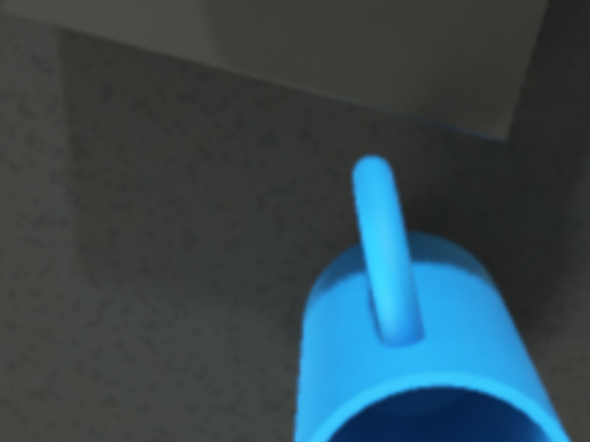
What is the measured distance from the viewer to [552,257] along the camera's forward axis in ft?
1.053

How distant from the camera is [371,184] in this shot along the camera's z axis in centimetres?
24.0

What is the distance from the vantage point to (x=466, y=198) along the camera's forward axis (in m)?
0.317

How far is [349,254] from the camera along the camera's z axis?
1.039 ft

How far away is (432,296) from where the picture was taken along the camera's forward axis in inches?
10.33

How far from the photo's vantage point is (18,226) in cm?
32.5

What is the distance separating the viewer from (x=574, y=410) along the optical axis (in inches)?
13.18

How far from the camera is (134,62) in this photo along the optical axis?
1.016 ft
